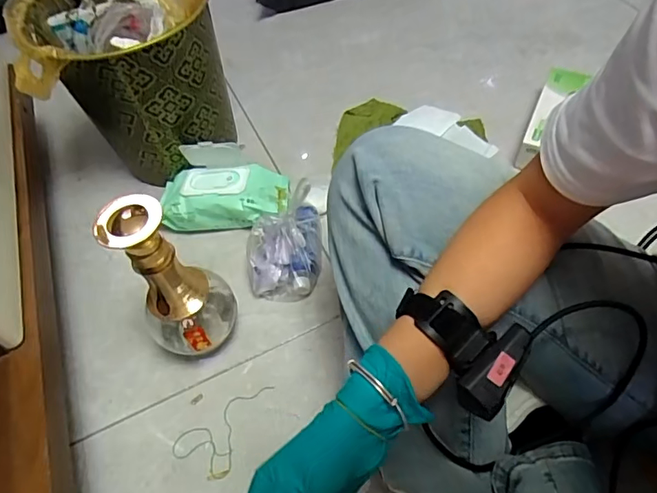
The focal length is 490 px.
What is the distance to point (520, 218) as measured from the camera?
14.34 inches

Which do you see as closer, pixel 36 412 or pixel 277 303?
pixel 36 412

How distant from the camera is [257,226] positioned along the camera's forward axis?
66.6 cm

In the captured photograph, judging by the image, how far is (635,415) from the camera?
1.356 feet

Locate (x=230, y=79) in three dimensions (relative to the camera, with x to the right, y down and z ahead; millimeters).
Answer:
(-186, -319, 953)

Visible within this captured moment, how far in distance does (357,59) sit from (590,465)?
2.564 feet

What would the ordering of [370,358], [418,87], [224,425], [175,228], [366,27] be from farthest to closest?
1. [366,27]
2. [418,87]
3. [175,228]
4. [224,425]
5. [370,358]

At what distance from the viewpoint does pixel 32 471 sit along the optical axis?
445 mm

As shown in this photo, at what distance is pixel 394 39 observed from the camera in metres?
0.987

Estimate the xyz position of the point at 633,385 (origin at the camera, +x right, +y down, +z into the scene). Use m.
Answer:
(0.260, 0.118, 0.408)

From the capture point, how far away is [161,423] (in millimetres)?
589

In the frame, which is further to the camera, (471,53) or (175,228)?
(471,53)

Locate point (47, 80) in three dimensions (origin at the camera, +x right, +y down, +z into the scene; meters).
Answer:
(-0.357, -0.212, 0.648)

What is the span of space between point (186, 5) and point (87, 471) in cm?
57.1

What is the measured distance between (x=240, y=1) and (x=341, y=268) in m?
0.882

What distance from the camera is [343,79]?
91.9 centimetres

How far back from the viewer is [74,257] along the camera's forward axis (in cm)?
74.4

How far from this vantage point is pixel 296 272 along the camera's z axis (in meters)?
0.648

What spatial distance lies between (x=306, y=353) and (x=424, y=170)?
29.8cm

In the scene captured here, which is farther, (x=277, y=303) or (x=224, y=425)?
(x=277, y=303)

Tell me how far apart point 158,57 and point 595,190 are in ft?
1.719

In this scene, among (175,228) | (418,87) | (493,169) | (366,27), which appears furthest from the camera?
(366,27)

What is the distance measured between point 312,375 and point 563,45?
77.2cm
